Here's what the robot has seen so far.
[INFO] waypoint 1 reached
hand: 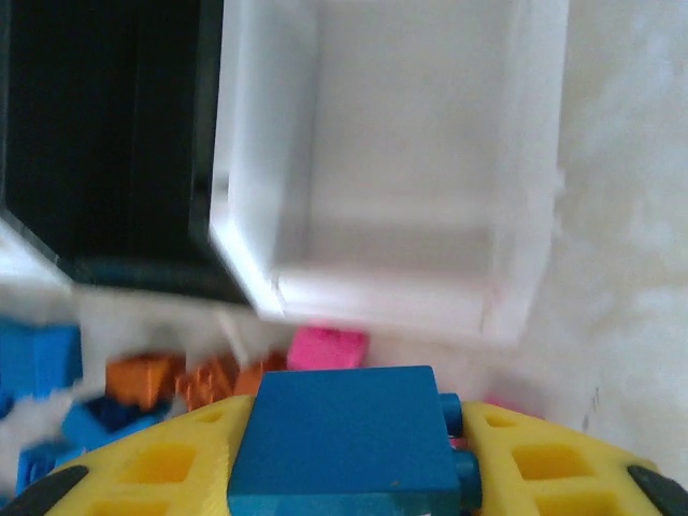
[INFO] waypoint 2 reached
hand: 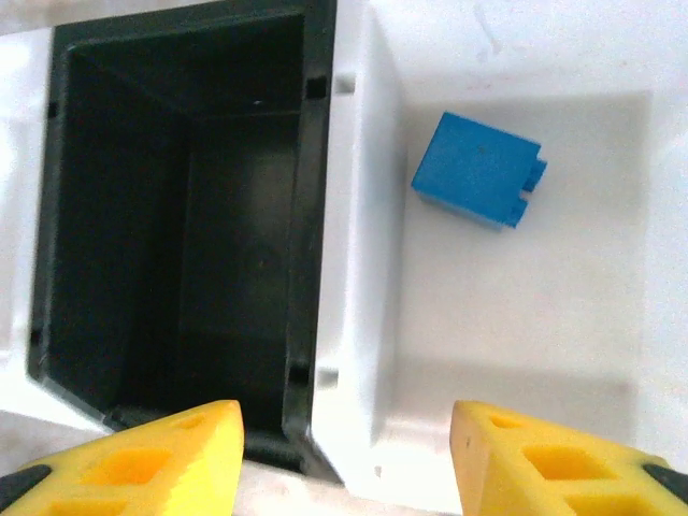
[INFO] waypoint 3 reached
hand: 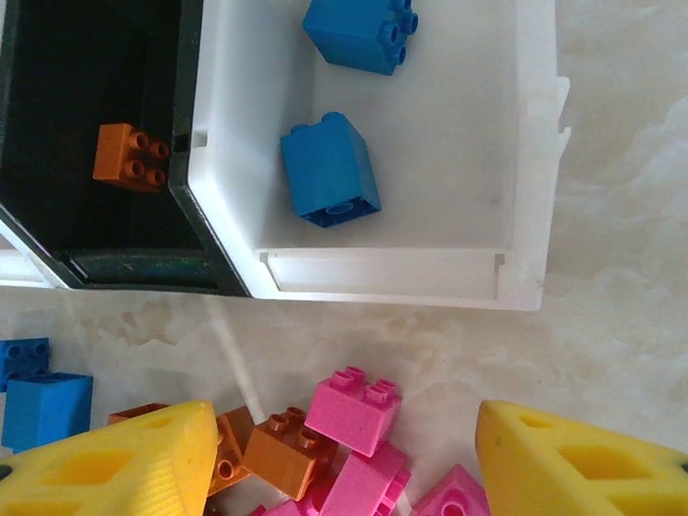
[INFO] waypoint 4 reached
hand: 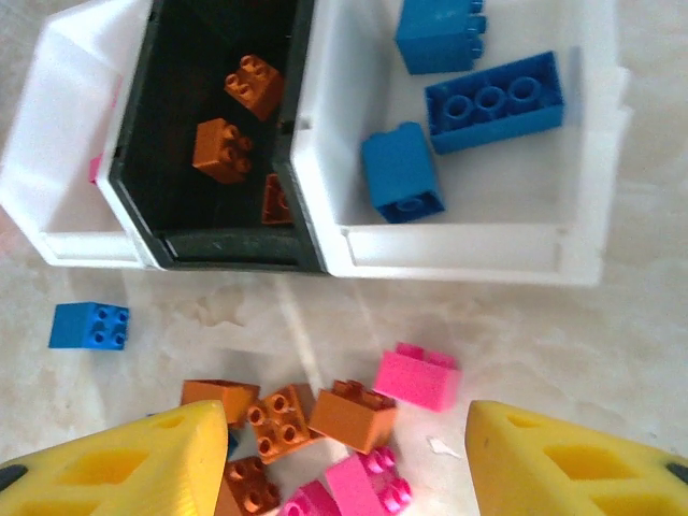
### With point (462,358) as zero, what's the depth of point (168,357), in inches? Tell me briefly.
Close to 3.1 inches.

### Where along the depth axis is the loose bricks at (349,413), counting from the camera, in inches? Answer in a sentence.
Its depth is about 7.6 inches.

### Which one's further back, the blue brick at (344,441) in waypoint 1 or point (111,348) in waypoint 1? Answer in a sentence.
Point (111,348) in waypoint 1, it's more distant.

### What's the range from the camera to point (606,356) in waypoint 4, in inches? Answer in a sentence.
Its depth is about 7.3 inches.

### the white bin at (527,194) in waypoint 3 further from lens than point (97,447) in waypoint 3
Yes

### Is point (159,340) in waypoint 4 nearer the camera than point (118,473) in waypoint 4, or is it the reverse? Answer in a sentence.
It's point (118,473) in waypoint 4.

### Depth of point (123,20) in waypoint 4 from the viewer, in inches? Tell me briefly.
About 11.6 inches.

